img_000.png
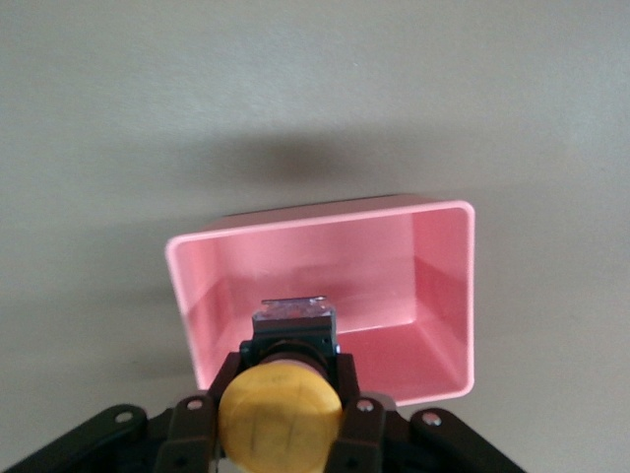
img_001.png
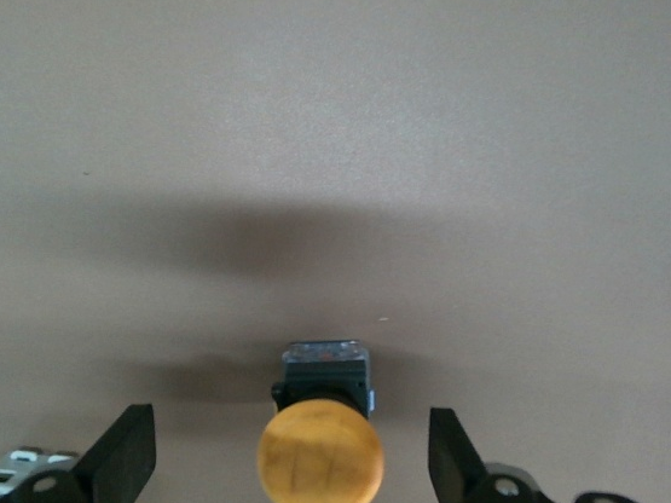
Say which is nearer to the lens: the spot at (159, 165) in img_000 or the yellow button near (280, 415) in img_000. the yellow button near (280, 415) in img_000
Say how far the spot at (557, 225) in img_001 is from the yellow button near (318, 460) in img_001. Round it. 6 inches
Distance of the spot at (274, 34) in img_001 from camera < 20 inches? yes
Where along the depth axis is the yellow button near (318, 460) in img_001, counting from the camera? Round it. 5 inches
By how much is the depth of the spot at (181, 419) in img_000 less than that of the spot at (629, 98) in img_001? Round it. 4 inches
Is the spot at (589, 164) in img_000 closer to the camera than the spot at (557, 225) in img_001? no
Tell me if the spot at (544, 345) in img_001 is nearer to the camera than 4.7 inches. no
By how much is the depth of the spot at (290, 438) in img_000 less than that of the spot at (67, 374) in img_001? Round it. 4 inches
